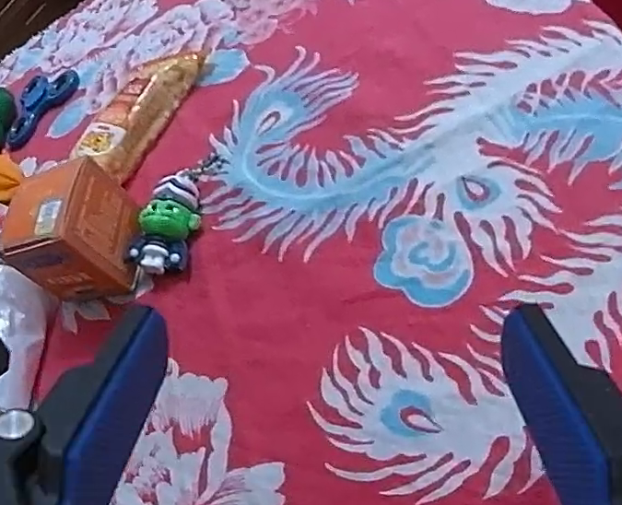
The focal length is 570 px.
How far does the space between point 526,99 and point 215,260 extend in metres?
0.14

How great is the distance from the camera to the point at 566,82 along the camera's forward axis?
0.20 m

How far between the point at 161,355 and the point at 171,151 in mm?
181

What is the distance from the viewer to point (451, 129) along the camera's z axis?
0.687 feet

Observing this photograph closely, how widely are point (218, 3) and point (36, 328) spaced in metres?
0.23

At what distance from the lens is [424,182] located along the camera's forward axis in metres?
0.20

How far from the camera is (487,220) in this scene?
0.18m

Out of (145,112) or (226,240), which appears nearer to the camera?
(226,240)

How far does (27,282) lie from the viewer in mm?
246

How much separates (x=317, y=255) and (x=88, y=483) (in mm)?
142

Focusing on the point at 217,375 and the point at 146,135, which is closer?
the point at 217,375

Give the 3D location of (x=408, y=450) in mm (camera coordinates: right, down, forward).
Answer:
(29, 60, 163)

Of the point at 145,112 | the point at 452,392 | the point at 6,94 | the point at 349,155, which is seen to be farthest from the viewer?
the point at 6,94

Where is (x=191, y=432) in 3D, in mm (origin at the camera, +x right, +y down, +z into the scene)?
(-44, 67, 198)

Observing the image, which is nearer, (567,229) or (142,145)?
(567,229)

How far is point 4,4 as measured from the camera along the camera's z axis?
4.840 feet

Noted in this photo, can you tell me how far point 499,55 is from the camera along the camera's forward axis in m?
0.22

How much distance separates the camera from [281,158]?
24.3 cm

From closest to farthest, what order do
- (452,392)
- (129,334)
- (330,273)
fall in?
1. (129,334)
2. (452,392)
3. (330,273)

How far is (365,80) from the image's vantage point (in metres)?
0.24

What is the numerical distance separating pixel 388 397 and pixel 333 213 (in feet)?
0.25

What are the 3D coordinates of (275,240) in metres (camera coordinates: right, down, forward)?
(-0.014, -0.004, 0.221)

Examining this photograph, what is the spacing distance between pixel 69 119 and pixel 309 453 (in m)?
0.28
